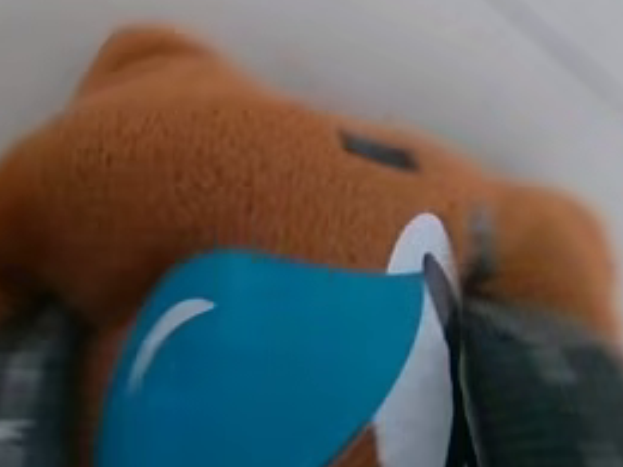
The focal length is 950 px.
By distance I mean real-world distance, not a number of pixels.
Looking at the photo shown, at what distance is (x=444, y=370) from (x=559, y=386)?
0.011m

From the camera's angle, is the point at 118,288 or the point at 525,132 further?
the point at 525,132

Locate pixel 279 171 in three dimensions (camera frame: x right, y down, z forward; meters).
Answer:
(-0.003, -0.006, 0.089)

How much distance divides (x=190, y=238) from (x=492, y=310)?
29 mm

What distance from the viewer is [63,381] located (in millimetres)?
78

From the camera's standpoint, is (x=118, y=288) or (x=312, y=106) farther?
(x=312, y=106)

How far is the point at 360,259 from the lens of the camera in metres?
0.087

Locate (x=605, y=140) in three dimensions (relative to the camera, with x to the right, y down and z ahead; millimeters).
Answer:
(49, -16, 166)

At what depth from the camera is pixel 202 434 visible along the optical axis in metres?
0.076

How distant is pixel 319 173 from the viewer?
90 mm

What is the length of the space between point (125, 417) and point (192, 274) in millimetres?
14

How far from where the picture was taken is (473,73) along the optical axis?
0.157 metres

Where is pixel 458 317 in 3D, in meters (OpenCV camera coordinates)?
(0.014, 0.008, 0.092)

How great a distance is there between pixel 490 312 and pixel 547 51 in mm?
88

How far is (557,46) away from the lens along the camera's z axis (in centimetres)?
16.8

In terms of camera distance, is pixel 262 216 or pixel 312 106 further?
pixel 312 106

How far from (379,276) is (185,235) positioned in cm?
1.8

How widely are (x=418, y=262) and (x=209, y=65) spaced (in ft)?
0.106

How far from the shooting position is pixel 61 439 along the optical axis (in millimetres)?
74

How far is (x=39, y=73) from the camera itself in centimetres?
11.8

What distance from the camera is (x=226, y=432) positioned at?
0.251ft
